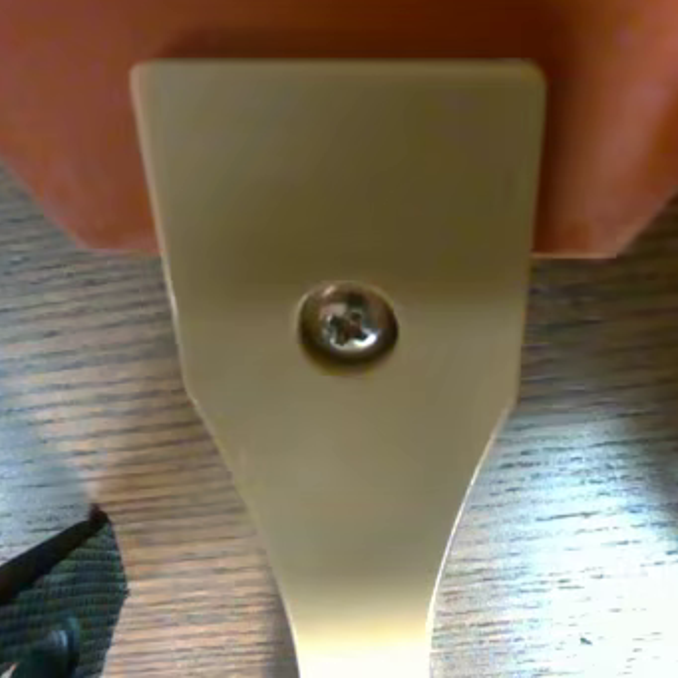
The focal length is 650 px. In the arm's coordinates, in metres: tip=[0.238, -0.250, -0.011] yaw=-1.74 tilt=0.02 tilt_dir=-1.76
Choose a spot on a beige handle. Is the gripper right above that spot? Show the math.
Beige handle: at (342, 169)
Spot straight below the gripper: (418, 554)
Error right in the picture ≈ -0.007 m
Error up in the picture ≈ 0.060 m
Picture right, in the arm's axes = (cos(yaw), sin(yaw)) = (cos(-1.74), sin(-1.74)) = (-0.168, -0.986)
Picture up, in the arm's axes = (-sin(yaw), cos(yaw)) = (0.986, -0.168)
Move = error right × picture right + error up × picture up = -0.007 × (-0.168, -0.986) + 0.060 × (0.986, -0.168) = (0.060, -0.003) m
New position = tip + move = (0.238, -0.250) + (0.060, -0.003) = (0.298, -0.253) m
Distance to move = √(0.060² + (-0.003)²) = 0.060 m
Lined up (within 0.02 m)? 0.060 ≥ 0.02, so no
